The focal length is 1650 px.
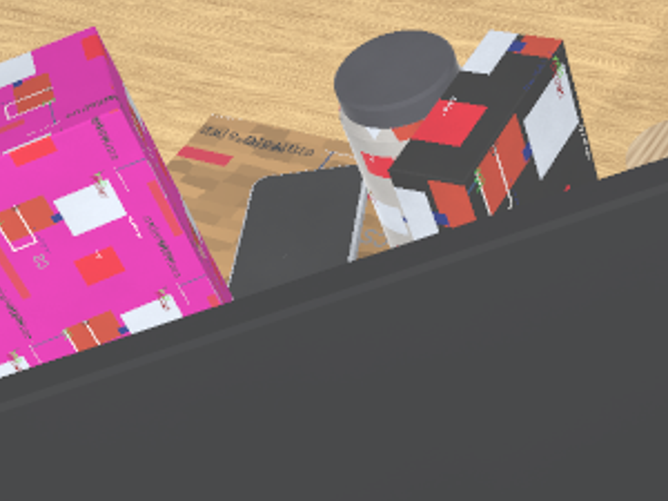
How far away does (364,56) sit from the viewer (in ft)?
2.802

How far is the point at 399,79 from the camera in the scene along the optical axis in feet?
2.728

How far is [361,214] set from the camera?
3.136ft

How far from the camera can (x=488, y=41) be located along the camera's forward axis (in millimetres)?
740

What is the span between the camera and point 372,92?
2.723ft

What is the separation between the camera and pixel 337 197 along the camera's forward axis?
0.969 meters

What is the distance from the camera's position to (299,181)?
0.990 meters

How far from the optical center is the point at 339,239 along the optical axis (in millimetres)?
942

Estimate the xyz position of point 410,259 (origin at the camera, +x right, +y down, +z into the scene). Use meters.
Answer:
(0.012, 0.001, 0.269)

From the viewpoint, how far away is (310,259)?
3.073 feet
